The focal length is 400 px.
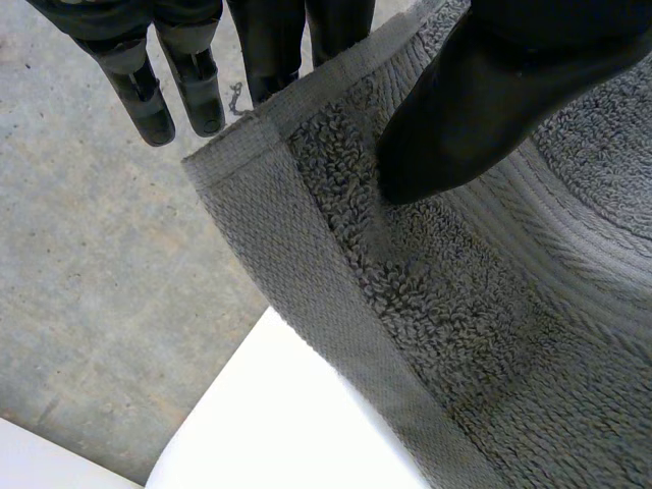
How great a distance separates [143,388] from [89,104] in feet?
1.110

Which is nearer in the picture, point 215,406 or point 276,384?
point 276,384

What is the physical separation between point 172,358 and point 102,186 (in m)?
0.220

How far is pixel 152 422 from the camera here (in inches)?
19.24

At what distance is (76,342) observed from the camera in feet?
1.505

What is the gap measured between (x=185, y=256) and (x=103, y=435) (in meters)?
0.235

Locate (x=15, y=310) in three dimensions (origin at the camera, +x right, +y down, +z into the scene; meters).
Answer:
(-0.345, 0.069, 0.439)

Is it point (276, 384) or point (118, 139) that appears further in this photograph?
point (118, 139)

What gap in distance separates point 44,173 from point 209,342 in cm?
26.8

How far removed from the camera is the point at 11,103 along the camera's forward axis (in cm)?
42.5

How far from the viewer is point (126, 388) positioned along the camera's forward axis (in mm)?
478

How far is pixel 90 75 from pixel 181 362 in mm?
350

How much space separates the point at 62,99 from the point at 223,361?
35.6 centimetres

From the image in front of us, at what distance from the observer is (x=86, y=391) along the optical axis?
0.465 m

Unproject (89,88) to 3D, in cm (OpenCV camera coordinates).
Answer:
(-26.8, -18.0, 44.6)

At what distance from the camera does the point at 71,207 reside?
448 millimetres

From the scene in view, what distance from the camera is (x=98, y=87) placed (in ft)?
1.470

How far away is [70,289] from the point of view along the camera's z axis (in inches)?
17.85

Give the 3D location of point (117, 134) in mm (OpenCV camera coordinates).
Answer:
(-241, -130, 457)

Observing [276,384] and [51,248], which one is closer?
[276,384]

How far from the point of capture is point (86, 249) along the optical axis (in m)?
0.455
